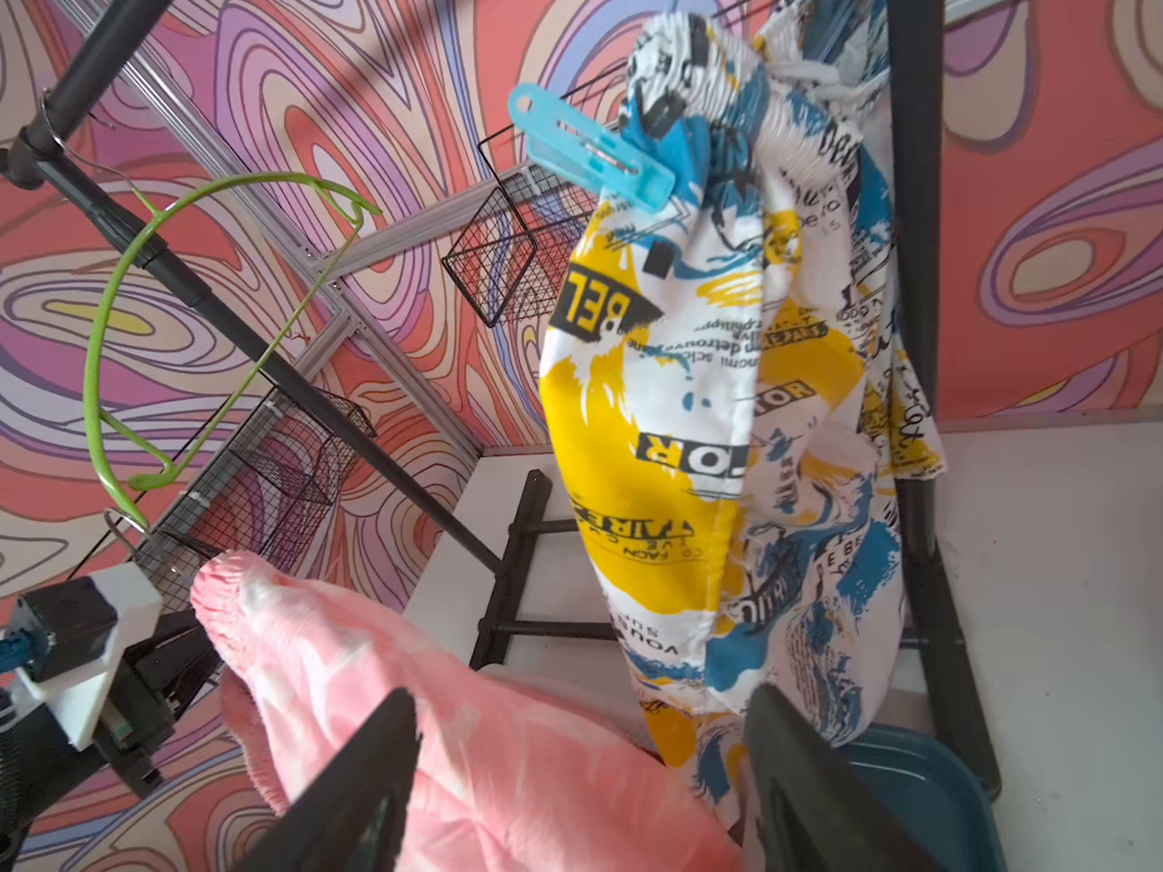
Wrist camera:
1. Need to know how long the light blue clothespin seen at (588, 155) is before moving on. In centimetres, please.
approximately 5.5 cm
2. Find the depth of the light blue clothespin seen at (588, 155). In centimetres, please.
approximately 14.7 cm
